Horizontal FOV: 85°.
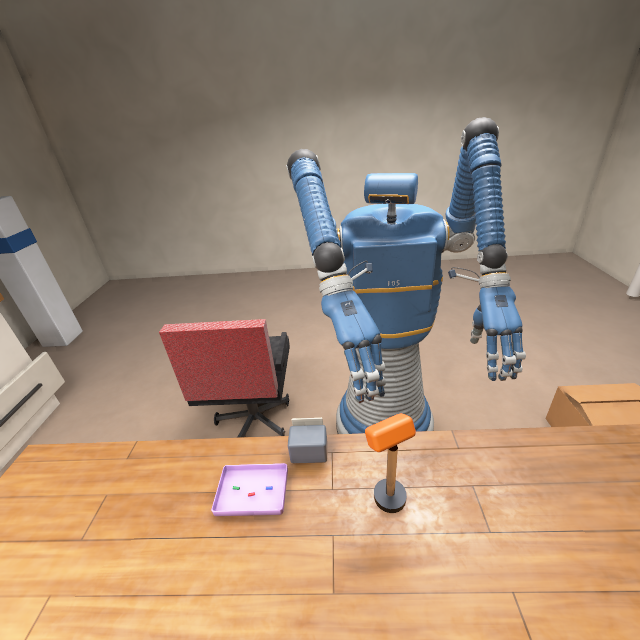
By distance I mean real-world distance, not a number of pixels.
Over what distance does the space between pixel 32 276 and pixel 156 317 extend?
107.8cm

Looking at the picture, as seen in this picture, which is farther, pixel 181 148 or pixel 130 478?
pixel 181 148

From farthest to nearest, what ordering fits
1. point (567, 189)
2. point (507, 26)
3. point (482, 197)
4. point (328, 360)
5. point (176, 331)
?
point (567, 189), point (507, 26), point (328, 360), point (176, 331), point (482, 197)

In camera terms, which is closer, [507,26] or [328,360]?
[328,360]

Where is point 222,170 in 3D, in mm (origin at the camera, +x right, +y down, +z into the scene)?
(-1097, -1682, 3901)

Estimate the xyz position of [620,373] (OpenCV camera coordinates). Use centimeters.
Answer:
(216.7, 38.6, 249.9)

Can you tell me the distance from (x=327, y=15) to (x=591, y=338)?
12.048ft

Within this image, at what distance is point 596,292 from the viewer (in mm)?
3470

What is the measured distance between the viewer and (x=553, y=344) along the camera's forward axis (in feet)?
9.288

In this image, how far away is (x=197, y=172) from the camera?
154.20 inches

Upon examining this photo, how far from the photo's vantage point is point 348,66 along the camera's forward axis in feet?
11.075

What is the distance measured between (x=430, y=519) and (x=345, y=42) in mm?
3927

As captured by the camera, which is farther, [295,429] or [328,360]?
[328,360]

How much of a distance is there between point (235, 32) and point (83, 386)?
3.458 metres

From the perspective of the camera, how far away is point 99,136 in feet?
12.275

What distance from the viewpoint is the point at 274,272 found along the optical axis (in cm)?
447.1

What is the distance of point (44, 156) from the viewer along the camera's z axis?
12.162ft

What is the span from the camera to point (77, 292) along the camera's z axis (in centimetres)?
407.6

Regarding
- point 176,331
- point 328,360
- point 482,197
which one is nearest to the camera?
point 482,197

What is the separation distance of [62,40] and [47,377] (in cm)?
322.2

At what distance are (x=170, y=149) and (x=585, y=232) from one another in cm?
484.8

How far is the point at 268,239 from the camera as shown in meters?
4.318

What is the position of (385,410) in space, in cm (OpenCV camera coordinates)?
(35.0, 48.3, 184.9)
